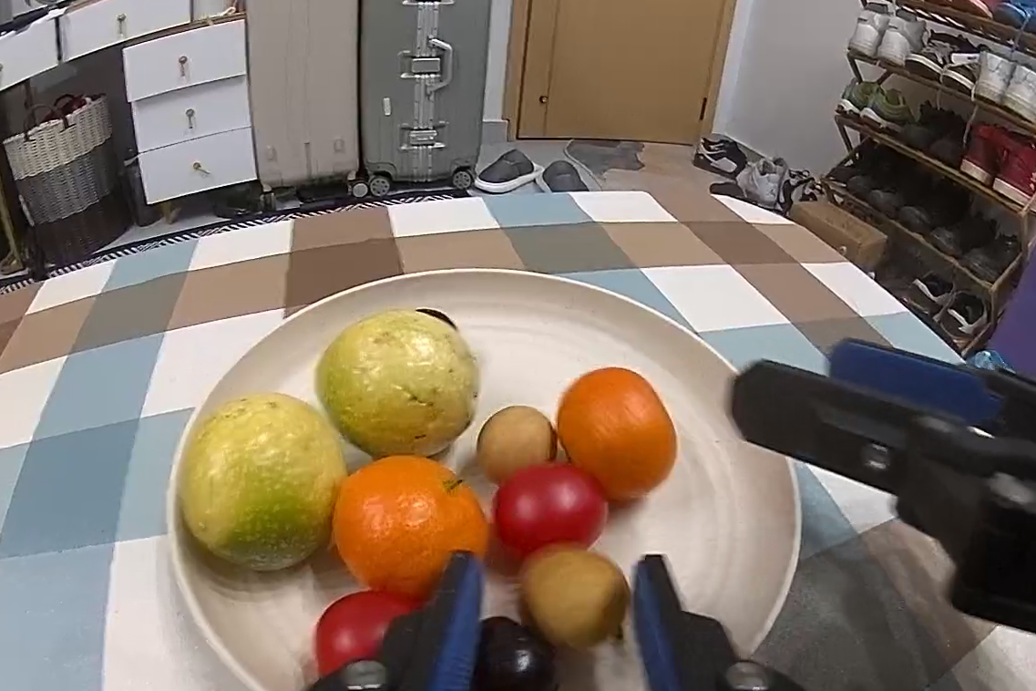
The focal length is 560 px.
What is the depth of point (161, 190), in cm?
136.4
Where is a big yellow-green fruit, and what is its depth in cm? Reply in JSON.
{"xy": [261, 471], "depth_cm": 14.4}
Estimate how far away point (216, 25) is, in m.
1.079
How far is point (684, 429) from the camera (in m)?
0.233
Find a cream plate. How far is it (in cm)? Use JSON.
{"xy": [726, 512], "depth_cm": 20.3}
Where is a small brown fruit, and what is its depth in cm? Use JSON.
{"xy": [574, 594], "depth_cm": 13.2}
